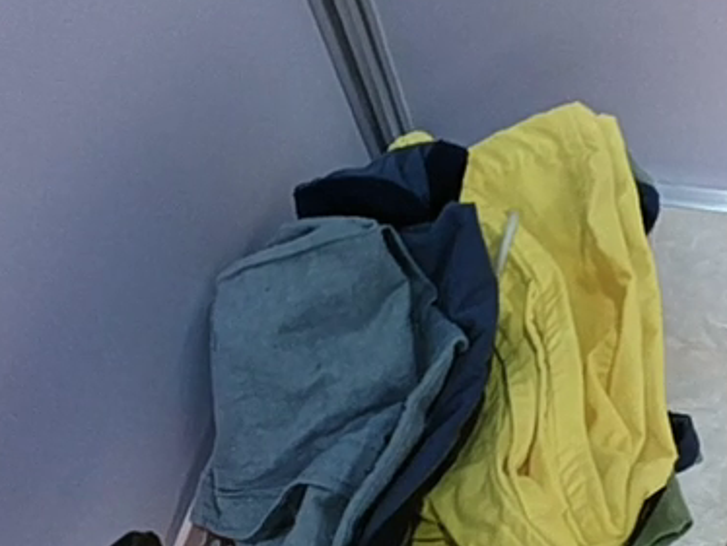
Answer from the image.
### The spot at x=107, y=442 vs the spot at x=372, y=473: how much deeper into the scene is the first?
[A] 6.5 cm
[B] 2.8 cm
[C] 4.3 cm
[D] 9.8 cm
A

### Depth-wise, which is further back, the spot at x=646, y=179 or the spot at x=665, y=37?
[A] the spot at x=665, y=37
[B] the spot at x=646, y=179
B

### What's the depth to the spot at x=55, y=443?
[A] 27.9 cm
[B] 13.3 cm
A

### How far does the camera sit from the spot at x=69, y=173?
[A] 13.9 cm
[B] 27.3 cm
B

